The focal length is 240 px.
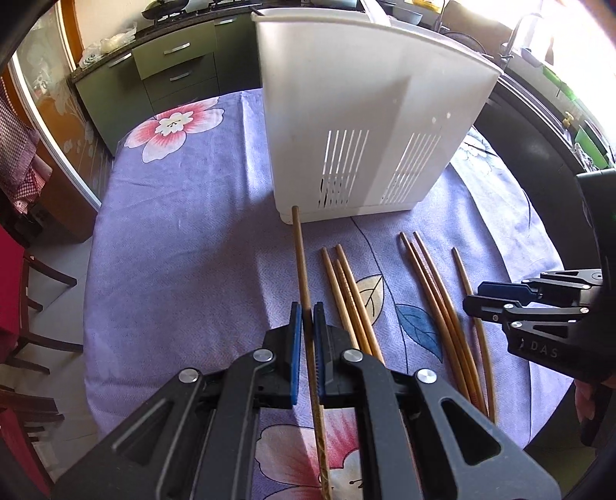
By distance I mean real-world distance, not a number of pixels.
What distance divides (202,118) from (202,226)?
0.19 metres

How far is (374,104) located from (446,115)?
0.05m

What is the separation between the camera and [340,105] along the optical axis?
9.9cm

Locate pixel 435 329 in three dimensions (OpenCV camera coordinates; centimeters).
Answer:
(10.4, 6.3, 16.3)

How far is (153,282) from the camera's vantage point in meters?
0.17

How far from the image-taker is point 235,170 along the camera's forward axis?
8.87 inches

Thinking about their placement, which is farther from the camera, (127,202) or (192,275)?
(127,202)

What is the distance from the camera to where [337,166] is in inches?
5.54

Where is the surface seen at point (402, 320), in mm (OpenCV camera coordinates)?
(75, 53, 167)

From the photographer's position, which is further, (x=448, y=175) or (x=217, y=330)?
(x=448, y=175)

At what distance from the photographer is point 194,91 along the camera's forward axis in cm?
116.5

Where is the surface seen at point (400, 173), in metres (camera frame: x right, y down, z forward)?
(0.069, -0.057, 0.156)

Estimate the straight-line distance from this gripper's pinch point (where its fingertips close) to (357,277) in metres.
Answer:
0.07

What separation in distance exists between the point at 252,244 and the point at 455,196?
224 mm

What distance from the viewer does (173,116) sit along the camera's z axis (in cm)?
28.2

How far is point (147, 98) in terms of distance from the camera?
992mm

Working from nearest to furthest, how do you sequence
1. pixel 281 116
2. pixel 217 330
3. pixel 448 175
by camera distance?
1. pixel 281 116
2. pixel 217 330
3. pixel 448 175

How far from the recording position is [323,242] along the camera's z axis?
193 mm

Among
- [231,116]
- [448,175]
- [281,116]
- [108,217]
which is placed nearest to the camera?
[281,116]

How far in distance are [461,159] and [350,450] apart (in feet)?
1.18

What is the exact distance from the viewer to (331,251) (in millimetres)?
190

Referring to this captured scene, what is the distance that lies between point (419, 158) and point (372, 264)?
9.1 centimetres

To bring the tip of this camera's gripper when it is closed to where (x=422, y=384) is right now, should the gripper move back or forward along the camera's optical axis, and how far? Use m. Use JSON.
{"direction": "back", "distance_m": 0.069}

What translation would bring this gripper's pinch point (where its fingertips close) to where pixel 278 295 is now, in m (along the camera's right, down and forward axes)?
(-0.020, -0.003, 0.041)

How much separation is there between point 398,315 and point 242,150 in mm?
226

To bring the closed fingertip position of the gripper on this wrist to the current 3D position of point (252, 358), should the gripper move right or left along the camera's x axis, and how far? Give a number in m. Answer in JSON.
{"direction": "left", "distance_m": 0.019}

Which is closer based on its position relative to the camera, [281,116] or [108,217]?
[281,116]
